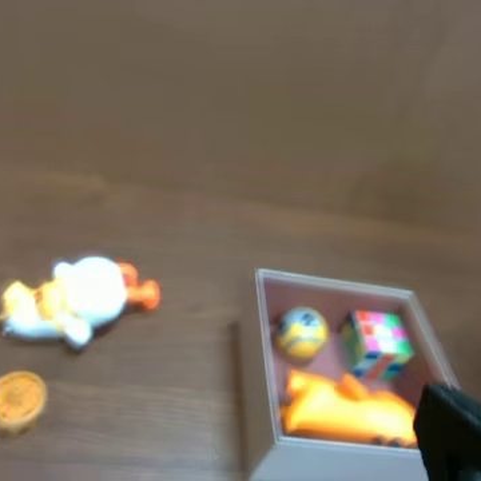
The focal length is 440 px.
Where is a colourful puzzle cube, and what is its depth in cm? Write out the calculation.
Pixel: (373, 329)
Edge pixels: (370, 311), (386, 378)
Size in pixels = √((386 − 370)² + (378 − 311)²) = 69 px
Physical size ≈ 8.0 cm
Distance from the camera = focal length × physical size ÷ size in pixels = 440 × 8.0 ÷ 69 = 51.0 cm
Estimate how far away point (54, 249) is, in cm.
57.3
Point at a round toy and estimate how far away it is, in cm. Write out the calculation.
Pixel: (302, 336)
Edge pixels: (286, 353), (317, 311)
Size in pixels = √((317 − 286)² + (353 − 311)²) = 52 px
Physical size ≈ 6.0 cm
Distance from the camera = focal length × physical size ÷ size in pixels = 440 × 6.0 ÷ 52 = 50.8 cm
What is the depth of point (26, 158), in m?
0.694
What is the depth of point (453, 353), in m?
0.581
